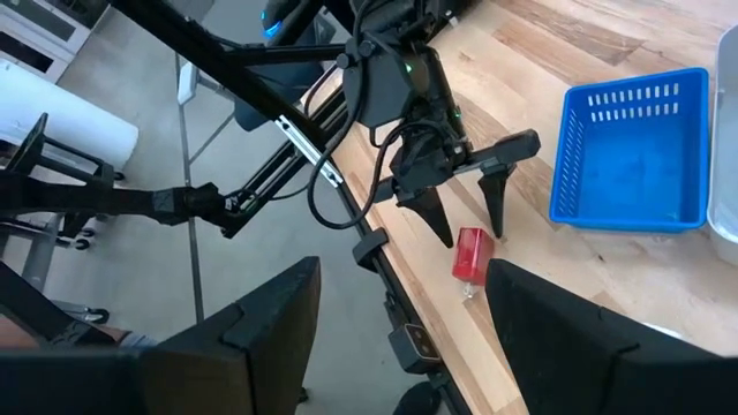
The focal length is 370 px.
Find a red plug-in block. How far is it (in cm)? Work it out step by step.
Position in the image: (475, 247)
Edges: (468, 281), (480, 228)
Apparent size = sqrt((480 - 468)^2 + (281 - 228)^2) = 54 px
Real size: about 6.0 cm
Depth = focal length * real size / apparent size = 370 * 6.0 / 54 = 41.1 cm
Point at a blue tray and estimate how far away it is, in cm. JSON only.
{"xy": [631, 174], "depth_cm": 38.1}
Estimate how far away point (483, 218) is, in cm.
46.2
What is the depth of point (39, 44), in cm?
460.6
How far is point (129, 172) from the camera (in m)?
3.96
